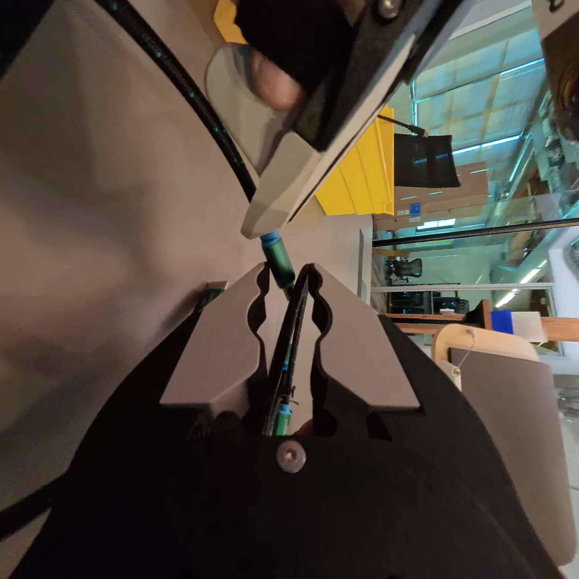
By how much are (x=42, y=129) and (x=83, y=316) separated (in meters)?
0.078

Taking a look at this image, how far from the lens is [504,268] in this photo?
458.4cm

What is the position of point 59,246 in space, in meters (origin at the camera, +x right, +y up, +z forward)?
(-0.097, 0.018, 0.102)

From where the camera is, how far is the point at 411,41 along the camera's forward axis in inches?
3.07

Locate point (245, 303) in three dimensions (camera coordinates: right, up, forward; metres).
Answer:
(-0.018, -0.006, 0.099)

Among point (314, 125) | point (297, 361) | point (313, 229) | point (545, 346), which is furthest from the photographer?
point (545, 346)

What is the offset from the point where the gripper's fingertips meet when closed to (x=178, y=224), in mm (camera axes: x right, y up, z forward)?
(-71, 27, 2)

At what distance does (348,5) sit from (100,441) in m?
0.138

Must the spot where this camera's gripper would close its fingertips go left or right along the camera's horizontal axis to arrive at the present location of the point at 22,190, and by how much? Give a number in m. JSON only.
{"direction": "left", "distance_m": 0.102}

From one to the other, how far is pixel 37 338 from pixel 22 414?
0.028 m

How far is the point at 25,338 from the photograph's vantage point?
0.092 metres

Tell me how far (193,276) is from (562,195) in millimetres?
4870

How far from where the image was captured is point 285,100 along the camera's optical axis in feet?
0.283

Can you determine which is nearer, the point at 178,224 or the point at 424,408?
the point at 424,408

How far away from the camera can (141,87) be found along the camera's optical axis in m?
0.134

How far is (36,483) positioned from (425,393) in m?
0.145

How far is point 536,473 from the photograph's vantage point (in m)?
0.378

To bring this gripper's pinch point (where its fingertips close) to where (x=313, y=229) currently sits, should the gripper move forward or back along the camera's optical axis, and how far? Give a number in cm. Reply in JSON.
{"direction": "forward", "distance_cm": 20.0}

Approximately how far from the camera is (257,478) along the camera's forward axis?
46 mm

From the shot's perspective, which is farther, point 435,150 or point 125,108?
point 435,150

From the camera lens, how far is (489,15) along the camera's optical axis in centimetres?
334.5

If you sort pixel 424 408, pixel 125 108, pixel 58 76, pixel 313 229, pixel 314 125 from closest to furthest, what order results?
pixel 424 408, pixel 314 125, pixel 58 76, pixel 125 108, pixel 313 229

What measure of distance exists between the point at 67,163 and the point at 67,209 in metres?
0.020

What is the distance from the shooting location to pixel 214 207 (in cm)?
18.1

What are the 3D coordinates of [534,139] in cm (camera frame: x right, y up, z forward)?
(432.5, 265.2, 429.4)

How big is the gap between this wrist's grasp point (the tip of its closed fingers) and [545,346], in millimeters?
5097

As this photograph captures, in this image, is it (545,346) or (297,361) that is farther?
(545,346)
